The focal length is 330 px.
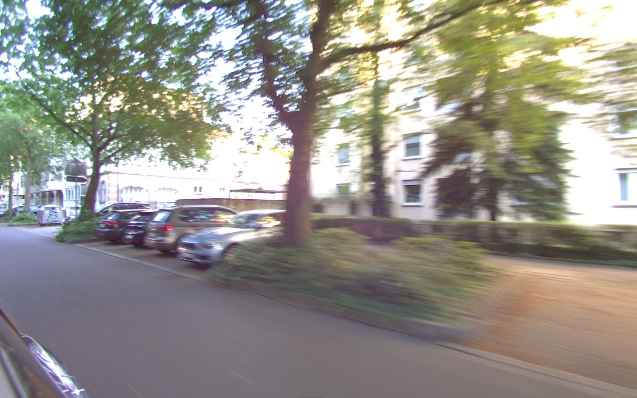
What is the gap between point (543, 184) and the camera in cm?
1217

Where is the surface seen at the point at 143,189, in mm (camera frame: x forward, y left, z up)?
(32729, 16776, 769)

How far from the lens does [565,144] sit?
11.1 m

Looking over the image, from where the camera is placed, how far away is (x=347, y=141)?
41.7 ft

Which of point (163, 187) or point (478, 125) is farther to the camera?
point (163, 187)

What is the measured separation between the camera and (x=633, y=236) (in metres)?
7.90

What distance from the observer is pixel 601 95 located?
623 cm

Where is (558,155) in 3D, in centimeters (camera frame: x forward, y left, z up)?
(1107, -820, 137)

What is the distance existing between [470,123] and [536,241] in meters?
4.89

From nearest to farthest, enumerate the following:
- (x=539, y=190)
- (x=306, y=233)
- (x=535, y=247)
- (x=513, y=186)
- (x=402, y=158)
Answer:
1. (x=306, y=233)
2. (x=535, y=247)
3. (x=513, y=186)
4. (x=539, y=190)
5. (x=402, y=158)

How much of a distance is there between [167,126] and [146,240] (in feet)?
13.1

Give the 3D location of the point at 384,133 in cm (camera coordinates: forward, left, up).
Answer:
(1407, -301, 266)

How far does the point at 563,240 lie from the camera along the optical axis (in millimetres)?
8730

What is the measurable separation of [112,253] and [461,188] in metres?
12.9

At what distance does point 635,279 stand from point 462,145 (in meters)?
7.55

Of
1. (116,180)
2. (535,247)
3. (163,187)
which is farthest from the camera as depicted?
(163,187)

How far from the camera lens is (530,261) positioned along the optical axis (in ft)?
27.8

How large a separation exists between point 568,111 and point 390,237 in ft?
27.5

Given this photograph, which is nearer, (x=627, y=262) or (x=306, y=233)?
(x=306, y=233)

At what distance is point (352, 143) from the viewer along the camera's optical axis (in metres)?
12.7

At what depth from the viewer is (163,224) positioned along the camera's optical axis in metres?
10.0

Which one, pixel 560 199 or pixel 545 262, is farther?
pixel 560 199

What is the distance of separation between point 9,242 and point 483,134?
19661mm
